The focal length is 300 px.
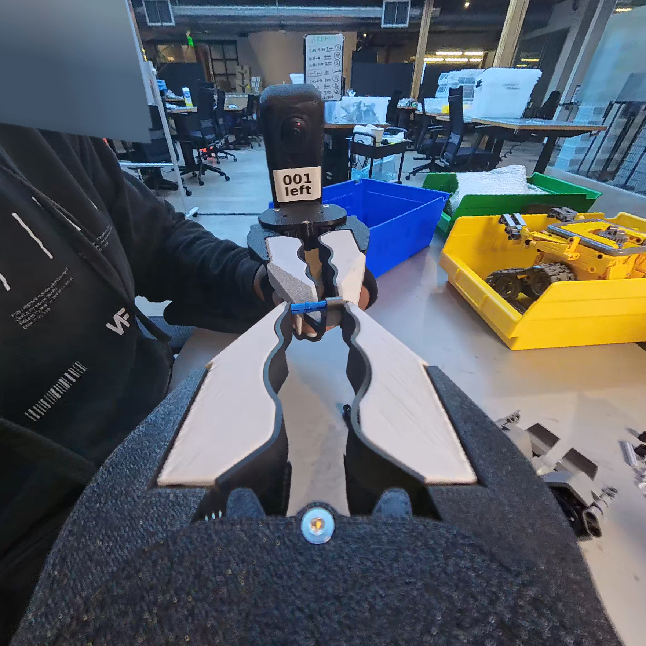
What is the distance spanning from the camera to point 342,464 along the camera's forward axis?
248 millimetres

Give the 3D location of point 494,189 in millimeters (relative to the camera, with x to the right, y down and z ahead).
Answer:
(371, -287, 654)

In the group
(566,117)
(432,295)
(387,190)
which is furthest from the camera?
(566,117)

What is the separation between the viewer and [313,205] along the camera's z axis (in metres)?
0.26

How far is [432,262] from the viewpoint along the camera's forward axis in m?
0.58

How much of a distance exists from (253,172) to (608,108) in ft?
16.54

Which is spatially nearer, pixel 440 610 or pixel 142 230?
pixel 440 610

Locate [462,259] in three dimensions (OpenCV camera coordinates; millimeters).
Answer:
(231, -105, 498)

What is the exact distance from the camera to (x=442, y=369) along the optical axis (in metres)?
0.34

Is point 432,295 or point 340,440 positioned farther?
point 432,295

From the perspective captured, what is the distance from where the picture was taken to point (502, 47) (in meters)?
4.09

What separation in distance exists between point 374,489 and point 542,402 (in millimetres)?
315

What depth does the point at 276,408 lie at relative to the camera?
0.08 meters

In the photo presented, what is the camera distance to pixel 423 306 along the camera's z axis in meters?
0.45

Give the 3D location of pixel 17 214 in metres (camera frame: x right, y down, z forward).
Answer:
(-0.197, -0.069, 0.192)

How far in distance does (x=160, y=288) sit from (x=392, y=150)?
2165 millimetres

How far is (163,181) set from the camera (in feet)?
11.95

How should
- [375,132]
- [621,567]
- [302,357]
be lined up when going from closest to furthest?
[621,567]
[302,357]
[375,132]

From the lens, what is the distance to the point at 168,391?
31.2cm

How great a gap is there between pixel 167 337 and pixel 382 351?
0.29 meters

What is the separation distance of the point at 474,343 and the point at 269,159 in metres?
0.32

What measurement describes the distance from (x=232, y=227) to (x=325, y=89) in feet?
4.31

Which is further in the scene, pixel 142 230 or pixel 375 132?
pixel 375 132
